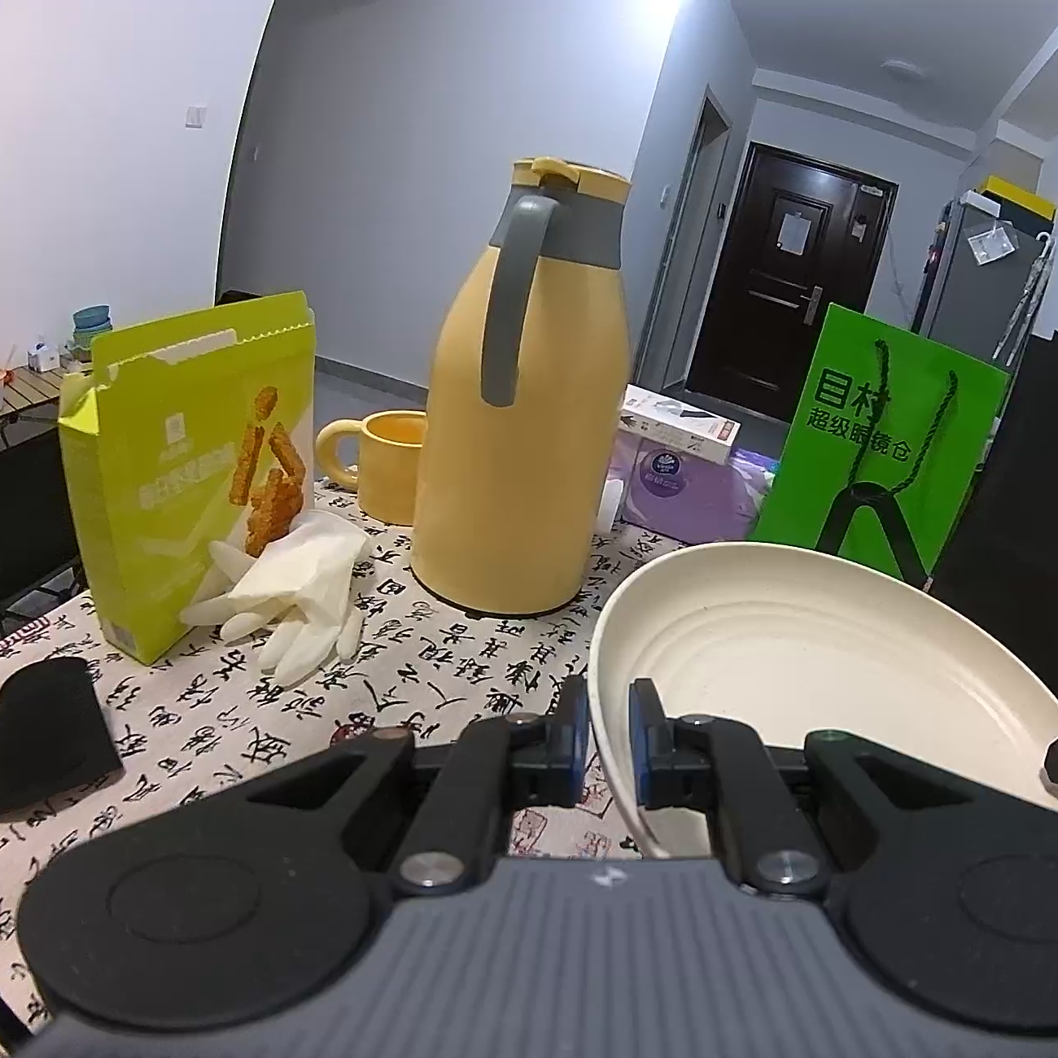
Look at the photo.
Pushing the green snack box at column 192, row 465 from its right side in the image, would it travel toward the middle or the edge of the photo?
Options: the middle | the edge
Answer:
the edge
If we cropped this photo down to only its right half, would the part of the green snack box at column 192, row 465 still be in it?
Options: yes | no
Answer:
no
